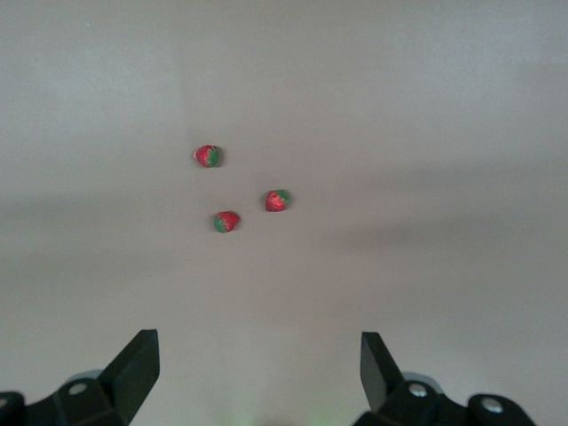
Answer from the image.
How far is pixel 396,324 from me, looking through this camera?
23.2 inches
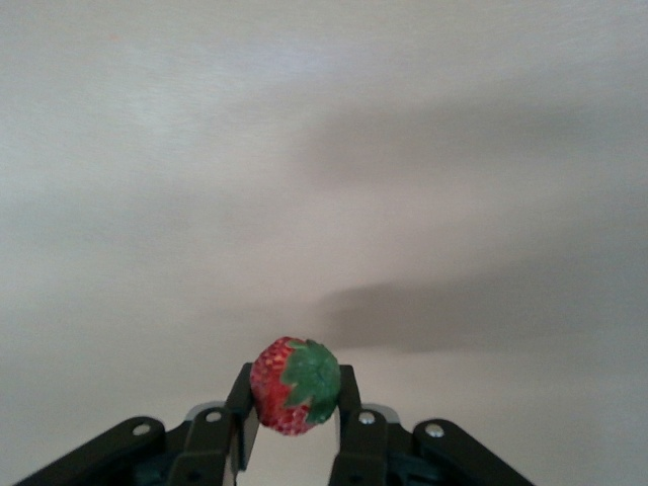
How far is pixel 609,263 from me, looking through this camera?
6.9 inches
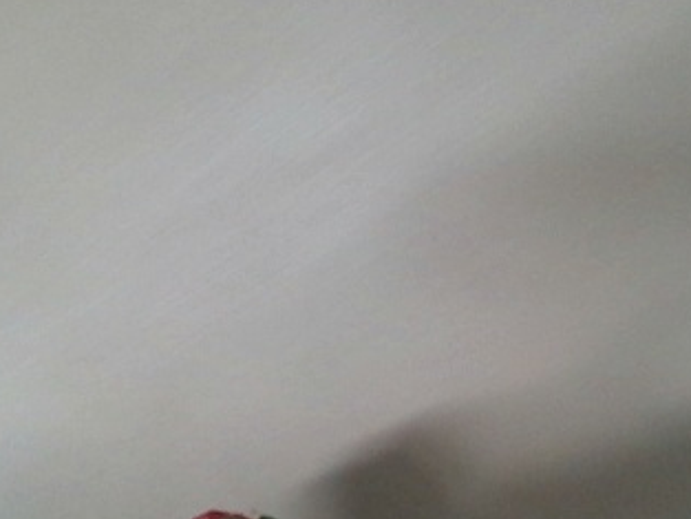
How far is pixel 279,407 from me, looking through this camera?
7.5 inches
